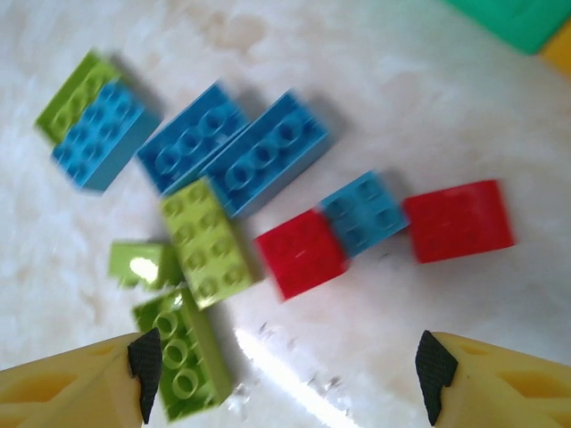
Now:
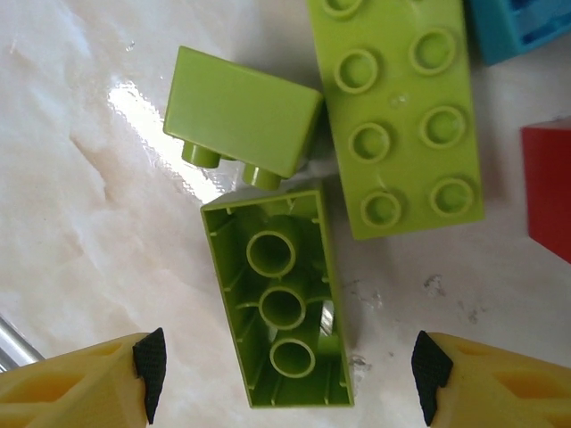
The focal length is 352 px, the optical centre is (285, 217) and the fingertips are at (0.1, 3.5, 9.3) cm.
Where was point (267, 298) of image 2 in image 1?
[167, 351]
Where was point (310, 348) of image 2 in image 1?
[193, 378]
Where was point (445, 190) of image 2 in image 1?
[228, 274]
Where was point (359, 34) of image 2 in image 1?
[182, 218]
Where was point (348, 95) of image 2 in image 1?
[181, 244]
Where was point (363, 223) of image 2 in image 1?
[200, 298]
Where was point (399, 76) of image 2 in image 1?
[199, 231]
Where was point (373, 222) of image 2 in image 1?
[204, 296]
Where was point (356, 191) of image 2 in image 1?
[193, 283]
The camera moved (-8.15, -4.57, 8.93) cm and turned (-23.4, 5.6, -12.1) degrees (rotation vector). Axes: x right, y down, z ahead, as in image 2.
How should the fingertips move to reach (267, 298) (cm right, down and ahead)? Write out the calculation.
Same point in image 1: (167, 351)
Lens distortion: small
With the camera's turn undone = (167, 351) rotated by (23.4, -5.6, 12.1) degrees = (124, 174)
Shift in x = 124 - 267 = -143 px
Pixels from centre = 124 - 285 = -161 px
Depth = (focal length × move right - pixels from centre × move ahead) / shift = (352 × (-8.15) - (-161) × 8.93) / (-143) = (-2868.8 - (-1437.73)) / (-143) = -1431.07 / (-143) = 10.0 cm
Right of the camera = (x - centre x) × depth / focal length = (267 - 285) × 10.0 / 352 = -0.5 cm
Down from the camera = (y - centre y) × depth / focal length = (298 - 217) × 10.0 / 352 = 2.3 cm
Offset = (right, down, depth) - fingertips = (-0.5, 2.3, 10.0) - (0.1, 3.5, 9.3) = (-0.6, -1.2, 0.7) cm
Between the fingers? maybe
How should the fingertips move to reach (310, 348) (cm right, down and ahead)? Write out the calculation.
Same point in image 1: (193, 378)
Lens distortion: small
With the camera's turn undone = (193, 378) rotated by (23.4, -5.6, 12.1) degrees = (149, 203)
Shift in x = 149 - 310 = -161 px
Pixels from centre = 149 - 285 = -136 px
Depth = (focal length × move right - pixels from centre × move ahead) / shift = (352 × (-8.15) - (-136) × 8.93) / (-161) = (-2868.8 - (-1214.48)) / (-161) = -1654.32 / (-161) = 10.3 cm
Right of the camera = (x - centre x) × depth / focal length = (310 - 285) × 10.3 / 352 = 0.7 cm
Down from the camera = (y - centre y) × depth / focal length = (348 - 217) × 10.3 / 352 = 3.8 cm
Offset = (right, down, depth) - fingertips = (0.7, 3.8, 10.3) - (0.1, 3.5, 9.3) = (0.6, 0.3, 1.0) cm
Between the fingers? maybe
